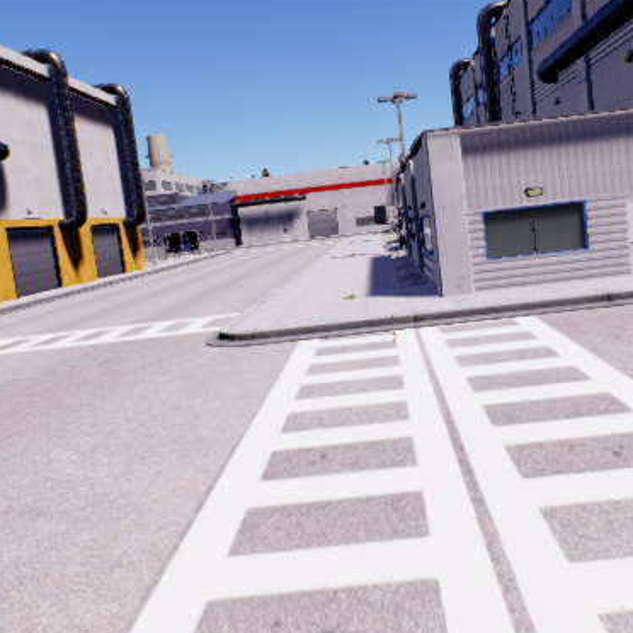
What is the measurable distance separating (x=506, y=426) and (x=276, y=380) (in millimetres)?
4894

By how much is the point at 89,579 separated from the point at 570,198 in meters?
15.0

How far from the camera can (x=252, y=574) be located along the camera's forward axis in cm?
503

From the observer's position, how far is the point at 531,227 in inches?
619

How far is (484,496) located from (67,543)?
426 centimetres

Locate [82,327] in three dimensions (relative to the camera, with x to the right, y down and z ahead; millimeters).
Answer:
(-8633, 275, 21430)

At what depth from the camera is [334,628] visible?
423cm

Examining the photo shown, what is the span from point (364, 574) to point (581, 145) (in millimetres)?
14520

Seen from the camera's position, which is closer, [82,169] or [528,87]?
[528,87]

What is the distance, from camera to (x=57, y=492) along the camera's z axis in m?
7.31

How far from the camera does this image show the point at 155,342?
16374mm

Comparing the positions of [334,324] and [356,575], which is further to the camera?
[334,324]

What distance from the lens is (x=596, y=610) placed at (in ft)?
12.9

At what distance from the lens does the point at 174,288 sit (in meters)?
32.7

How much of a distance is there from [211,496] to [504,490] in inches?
128

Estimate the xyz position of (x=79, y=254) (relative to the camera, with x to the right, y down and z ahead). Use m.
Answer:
(-17.57, -4.90, 42.37)

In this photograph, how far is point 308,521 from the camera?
5.70 m

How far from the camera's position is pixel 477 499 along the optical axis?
18.3 ft

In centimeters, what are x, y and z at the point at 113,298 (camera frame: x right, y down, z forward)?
(-1101, -117, 3114)

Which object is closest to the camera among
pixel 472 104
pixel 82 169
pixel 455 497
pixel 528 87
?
pixel 455 497

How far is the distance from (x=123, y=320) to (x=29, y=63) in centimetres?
2573

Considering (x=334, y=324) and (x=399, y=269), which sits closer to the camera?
(x=334, y=324)

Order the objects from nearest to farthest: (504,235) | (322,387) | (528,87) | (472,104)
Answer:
(322,387) → (504,235) → (528,87) → (472,104)
